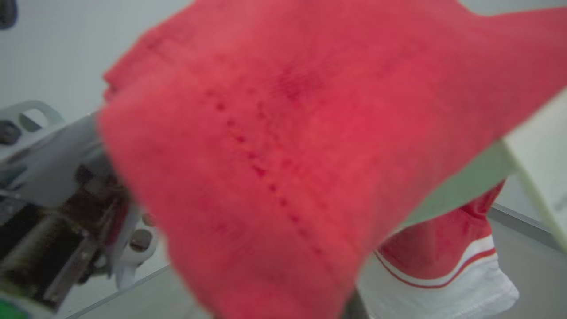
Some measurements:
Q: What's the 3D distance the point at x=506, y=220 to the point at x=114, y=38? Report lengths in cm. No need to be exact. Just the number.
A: 114
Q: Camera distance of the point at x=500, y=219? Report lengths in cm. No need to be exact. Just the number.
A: 64
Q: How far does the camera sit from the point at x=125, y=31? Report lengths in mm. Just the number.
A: 450
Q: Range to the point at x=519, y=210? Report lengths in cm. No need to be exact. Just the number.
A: 59
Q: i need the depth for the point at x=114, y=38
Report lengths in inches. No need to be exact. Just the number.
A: 18
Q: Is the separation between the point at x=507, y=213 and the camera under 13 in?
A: No.
